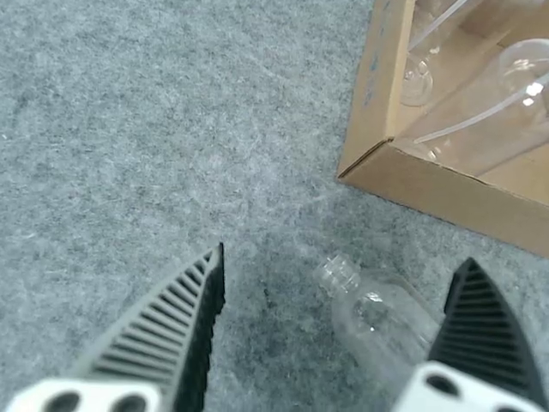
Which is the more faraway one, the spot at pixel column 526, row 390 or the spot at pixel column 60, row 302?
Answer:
spot at pixel column 60, row 302
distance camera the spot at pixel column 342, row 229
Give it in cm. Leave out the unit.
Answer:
19.0
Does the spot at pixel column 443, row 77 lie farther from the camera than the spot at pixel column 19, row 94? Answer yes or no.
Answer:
Yes.
